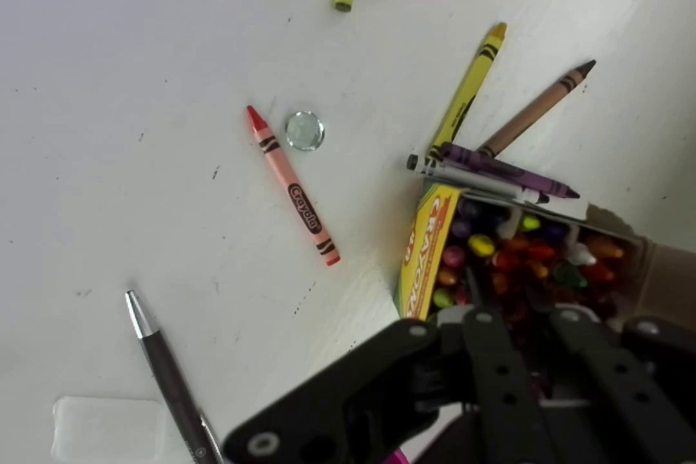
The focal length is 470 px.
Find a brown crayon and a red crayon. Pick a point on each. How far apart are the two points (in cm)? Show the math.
Brown crayon: at (537, 111), depth ~ 26.0 cm
Red crayon: at (292, 187), depth ~ 24.5 cm
Difference in the image plane ~ 13.8 cm
Depth difference = 26.0 - 24.5 = 1.5 cm
Distance = sqrt(difference in the image plane**2 + depth difference**2) = sqrt(13.8**2 + 1.5**2) = 13.9 cm
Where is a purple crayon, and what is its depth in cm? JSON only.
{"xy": [509, 170], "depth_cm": 25.7}
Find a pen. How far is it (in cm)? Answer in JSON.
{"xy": [170, 374], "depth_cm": 25.2}
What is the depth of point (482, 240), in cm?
17.7
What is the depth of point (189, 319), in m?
0.254
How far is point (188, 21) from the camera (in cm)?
22.6
